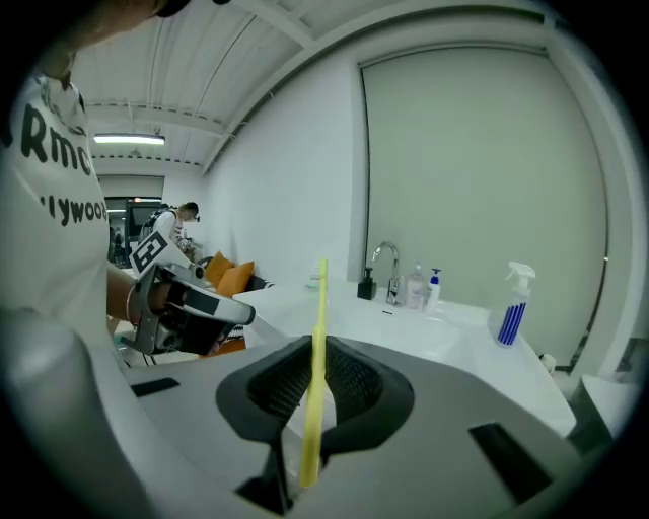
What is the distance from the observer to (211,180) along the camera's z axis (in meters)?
2.685

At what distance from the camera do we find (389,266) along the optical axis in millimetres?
831

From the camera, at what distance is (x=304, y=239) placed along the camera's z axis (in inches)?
39.43

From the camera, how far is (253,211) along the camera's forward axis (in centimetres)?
145.1

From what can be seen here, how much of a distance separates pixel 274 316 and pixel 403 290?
0.490m

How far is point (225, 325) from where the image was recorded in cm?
17.1

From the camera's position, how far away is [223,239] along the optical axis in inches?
83.84

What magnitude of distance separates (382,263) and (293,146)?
3.521 ft

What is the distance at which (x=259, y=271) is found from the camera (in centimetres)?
144.1

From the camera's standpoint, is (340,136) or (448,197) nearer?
(448,197)

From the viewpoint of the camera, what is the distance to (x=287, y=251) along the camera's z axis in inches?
44.45

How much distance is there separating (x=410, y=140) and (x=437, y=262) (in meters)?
0.693

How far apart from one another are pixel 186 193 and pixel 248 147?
263.8 cm

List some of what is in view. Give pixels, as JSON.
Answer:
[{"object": "thin yellow toothbrush", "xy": [320, 293]}]

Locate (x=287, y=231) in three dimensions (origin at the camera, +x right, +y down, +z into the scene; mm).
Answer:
(-248, -227, 1109)

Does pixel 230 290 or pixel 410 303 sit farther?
pixel 230 290

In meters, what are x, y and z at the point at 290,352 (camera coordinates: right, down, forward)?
(-0.019, 0.056, 0.086)

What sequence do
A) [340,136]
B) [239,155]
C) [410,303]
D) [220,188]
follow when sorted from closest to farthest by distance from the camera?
[410,303] → [340,136] → [239,155] → [220,188]
